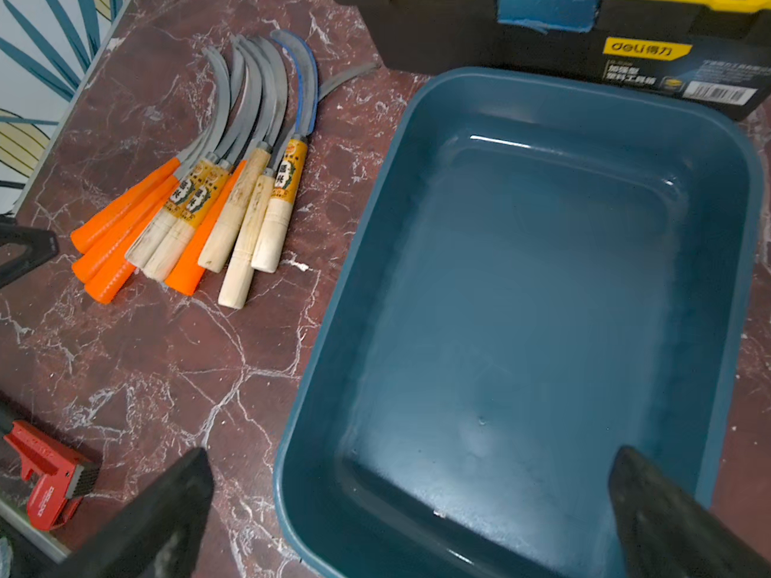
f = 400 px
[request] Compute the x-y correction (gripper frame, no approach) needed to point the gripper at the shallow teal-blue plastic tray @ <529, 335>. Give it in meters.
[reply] right by 0.097 meters, then down by 0.120 meters
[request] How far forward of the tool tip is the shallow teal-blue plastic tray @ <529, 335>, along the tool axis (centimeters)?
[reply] 19.5 centimeters
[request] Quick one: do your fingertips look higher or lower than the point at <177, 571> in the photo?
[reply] higher
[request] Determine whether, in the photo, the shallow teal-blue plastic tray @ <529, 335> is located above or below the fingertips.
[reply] above
